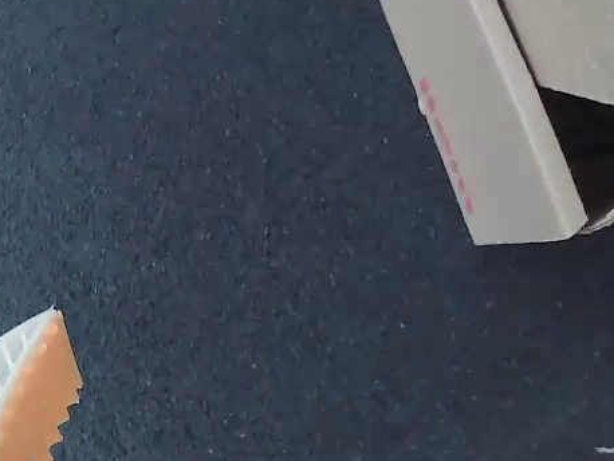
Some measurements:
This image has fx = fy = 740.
### What's the range from the camera to point <252, 398>? Reply in plain English.
23 cm or so.

### camera to point <94, 127> distance pls
Reply in plain English.
I'd estimate 23 cm.

### How far is point <40, 95> from where the picture was taken? Reply in plain English.
Estimated at 23 cm.

### How far into the scene is point <255, 287>, counting from the camera? Reply in plain English.
Around 23 cm.

